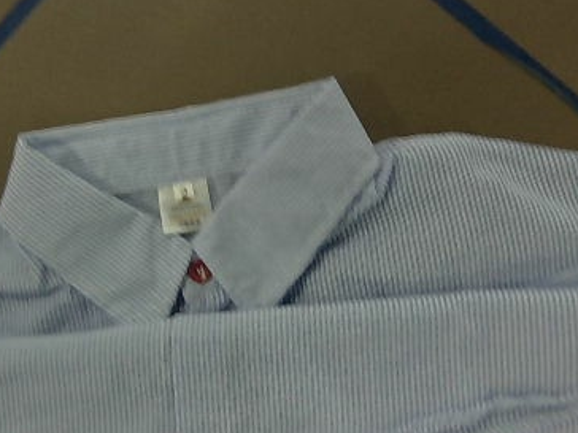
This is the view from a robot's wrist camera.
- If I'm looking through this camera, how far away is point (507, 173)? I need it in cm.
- Around 35.8 cm.
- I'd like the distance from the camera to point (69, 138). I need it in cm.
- It's 36.8 cm away.
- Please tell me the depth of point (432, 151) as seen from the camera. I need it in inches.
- Around 14.1 in.
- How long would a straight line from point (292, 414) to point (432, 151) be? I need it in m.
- Roughly 0.140 m in a straight line.
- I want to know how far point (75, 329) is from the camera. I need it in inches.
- Its depth is about 14.2 in.
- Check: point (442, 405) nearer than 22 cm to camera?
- no
